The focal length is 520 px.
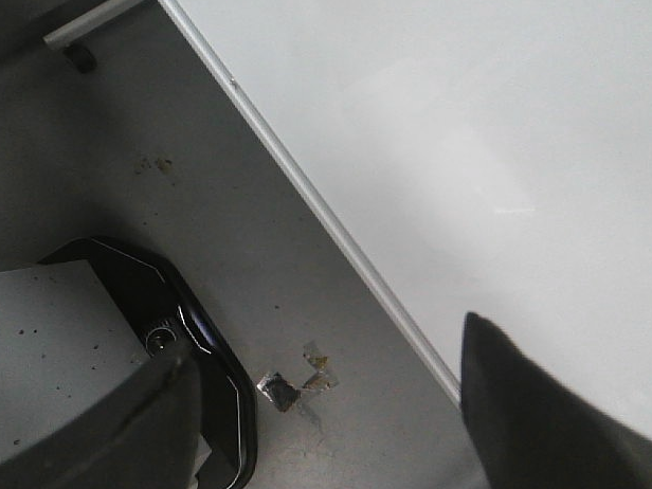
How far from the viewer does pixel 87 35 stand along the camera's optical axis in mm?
1145

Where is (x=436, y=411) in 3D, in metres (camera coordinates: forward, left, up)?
(1.049, -0.219, -0.330)

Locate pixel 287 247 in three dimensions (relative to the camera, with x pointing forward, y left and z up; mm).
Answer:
(1088, 81, -5)

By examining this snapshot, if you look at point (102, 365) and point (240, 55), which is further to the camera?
point (102, 365)

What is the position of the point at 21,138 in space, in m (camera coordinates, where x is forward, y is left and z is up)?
(1.089, 0.634, 0.222)

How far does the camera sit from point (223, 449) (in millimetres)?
885

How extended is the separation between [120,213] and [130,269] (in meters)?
0.19

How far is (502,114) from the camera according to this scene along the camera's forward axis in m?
0.28

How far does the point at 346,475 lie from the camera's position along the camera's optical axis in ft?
3.35

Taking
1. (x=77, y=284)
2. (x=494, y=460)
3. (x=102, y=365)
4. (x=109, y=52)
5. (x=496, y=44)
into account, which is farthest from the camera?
(x=109, y=52)

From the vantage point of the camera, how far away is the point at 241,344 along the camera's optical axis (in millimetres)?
1049

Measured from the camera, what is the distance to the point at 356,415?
1040 millimetres

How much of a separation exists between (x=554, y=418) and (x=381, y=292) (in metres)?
0.33

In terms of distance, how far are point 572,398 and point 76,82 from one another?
1247mm

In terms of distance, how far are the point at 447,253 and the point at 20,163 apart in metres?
1.03

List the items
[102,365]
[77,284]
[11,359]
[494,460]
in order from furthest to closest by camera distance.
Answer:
[77,284]
[102,365]
[11,359]
[494,460]

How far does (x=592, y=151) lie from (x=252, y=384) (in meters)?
0.88

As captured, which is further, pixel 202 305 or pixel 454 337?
pixel 202 305

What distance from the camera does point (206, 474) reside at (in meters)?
0.86

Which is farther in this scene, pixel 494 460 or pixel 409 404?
pixel 409 404

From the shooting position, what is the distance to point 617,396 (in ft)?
0.99

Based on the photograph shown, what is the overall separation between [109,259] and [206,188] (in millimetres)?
260

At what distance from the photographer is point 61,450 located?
0.07 m
